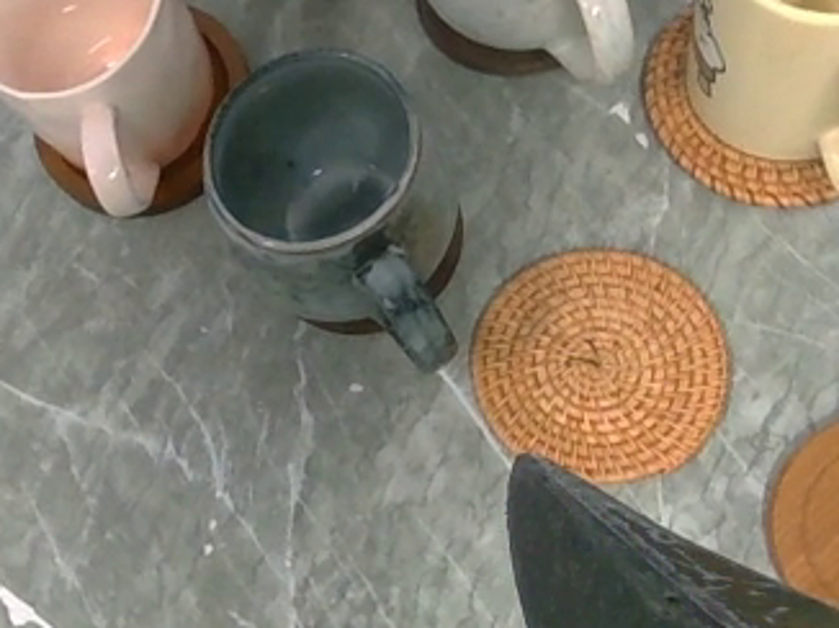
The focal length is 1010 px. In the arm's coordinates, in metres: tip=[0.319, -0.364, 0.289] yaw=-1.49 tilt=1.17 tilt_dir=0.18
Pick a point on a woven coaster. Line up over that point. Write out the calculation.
Woven coaster: pixel (600, 356)
Where the gripper would land: (440, 593)
Offset right in the image: about 0.069 m
Offset up in the image: about 0.092 m
Image right, in the arm's axes = (cos(yaw), sin(yaw)) = (cos(-1.49), sin(-1.49)) = (0.081, -0.997)
Image up, in the arm's axes = (-sin(yaw), cos(yaw)) = (0.997, 0.081)
Move = offset right * image right + offset up * image up = 0.069 * (0.081, -0.997) + 0.092 * (0.997, 0.081) = (0.097, -0.061) m
Goal = tip + move = (0.319, -0.364) + (0.097, -0.061) = (0.416, -0.425) m
Distance to move = sqrt(0.097^2 + (-0.061)^2) = 0.115 m
Lined up before moving (within 0.02 m)? 0.115 >= 0.02, so no
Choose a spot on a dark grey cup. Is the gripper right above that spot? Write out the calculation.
Dark grey cup: pixel (320, 189)
Where the gripper would land: (440, 593)
Offset right in the image: about -0.044 m
Offset up in the image: about 0.173 m
Image right, in the arm's axes = (cos(yaw), sin(yaw)) = (cos(-1.49), sin(-1.49)) = (0.081, -0.997)
Image up, in the arm's axes = (-sin(yaw), cos(yaw)) = (0.997, 0.081)
Move = offset right * image right + offset up * image up = -0.044 * (0.081, -0.997) + 0.173 * (0.997, 0.081) = (0.169, 0.058) m
Goal = tip + move = (0.319, -0.364) + (0.169, 0.058) = (0.488, -0.306) m
Distance to move = sqrt(0.169^2 + 0.058^2) = 0.179 m
Lined up (within 0.02 m)? 0.179 >= 0.02, so no
